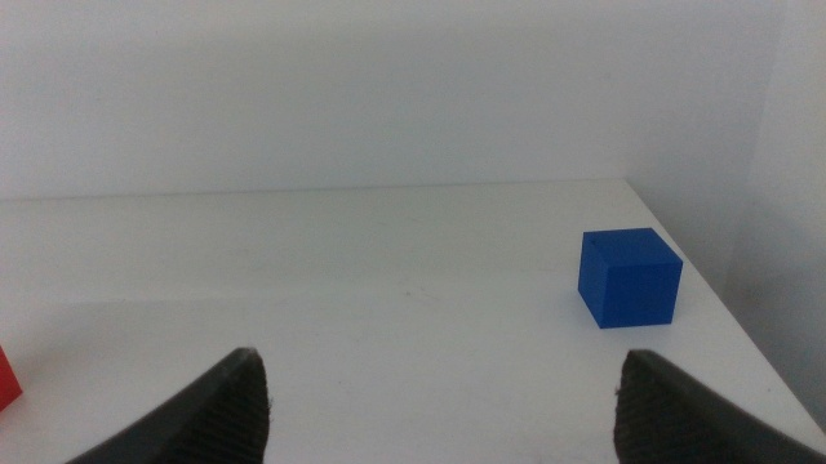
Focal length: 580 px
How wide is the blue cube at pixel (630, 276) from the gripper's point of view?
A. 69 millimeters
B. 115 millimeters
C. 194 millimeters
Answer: A
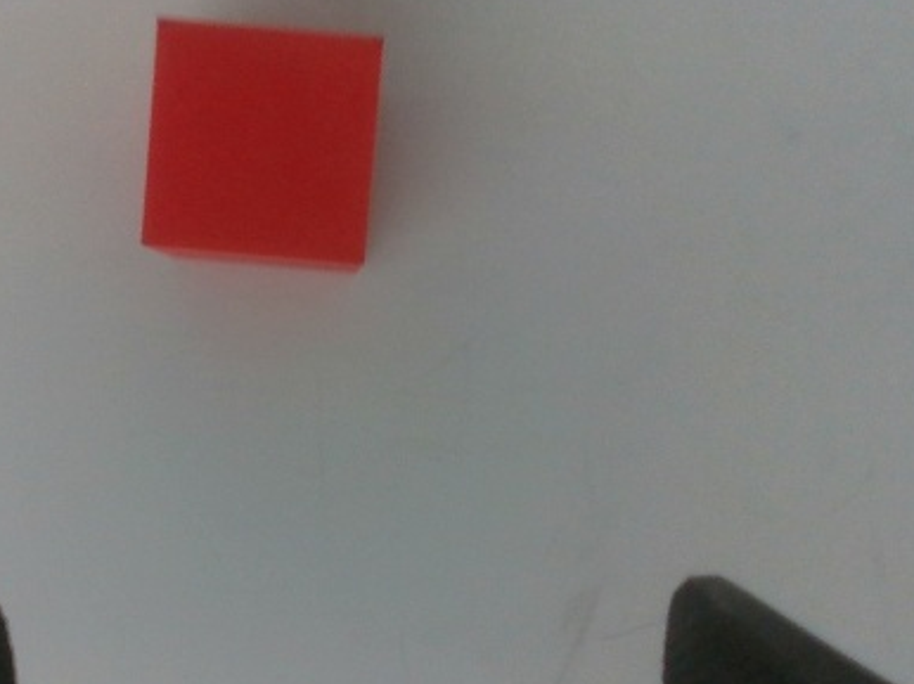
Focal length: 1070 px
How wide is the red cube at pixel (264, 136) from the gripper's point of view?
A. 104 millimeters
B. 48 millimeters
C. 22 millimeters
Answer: B
